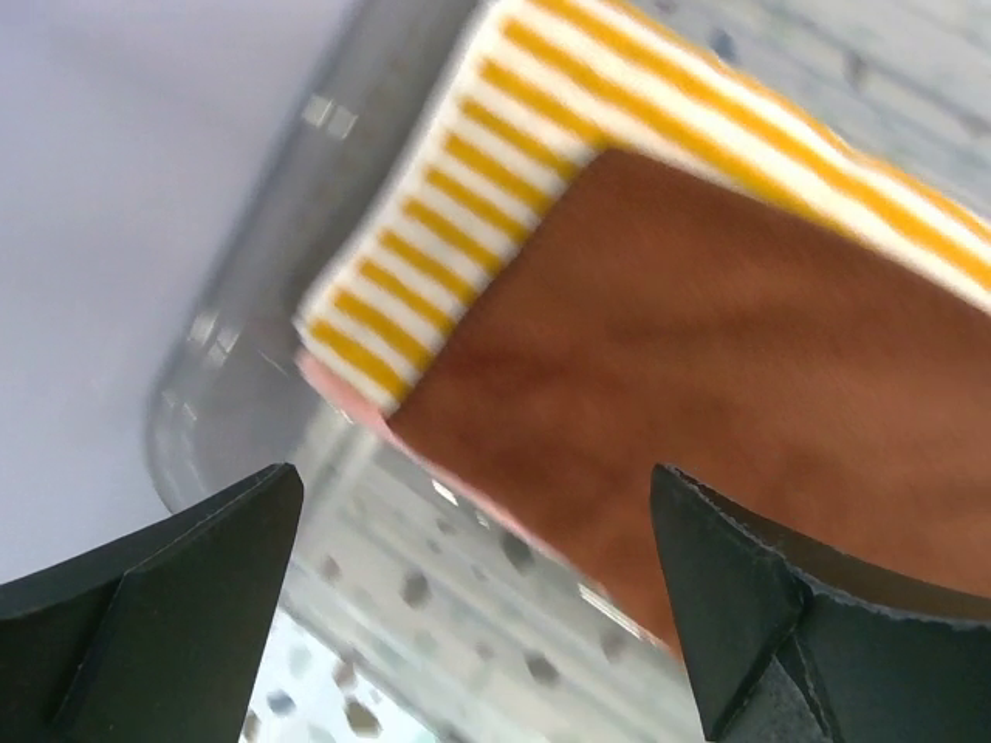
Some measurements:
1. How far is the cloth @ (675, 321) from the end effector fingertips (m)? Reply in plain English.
The distance separating the cloth @ (675, 321) from the fingertips is 0.107 meters.
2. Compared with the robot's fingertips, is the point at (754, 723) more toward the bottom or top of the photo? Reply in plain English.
The point at (754, 723) is closer to the bottom edge than the robot's fingertips.
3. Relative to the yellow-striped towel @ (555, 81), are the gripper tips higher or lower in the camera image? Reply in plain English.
In the camera image, the gripper tips appear lower than the yellow-striped towel @ (555, 81).
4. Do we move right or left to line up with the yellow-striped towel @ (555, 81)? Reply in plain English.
The side of the gripper that the yellow-striped towel is on is the right.
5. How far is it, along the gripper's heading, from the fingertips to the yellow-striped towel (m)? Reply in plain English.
Along where the gripper points, the separation between its tips and the yellow-striped towel is 0.153 meters.
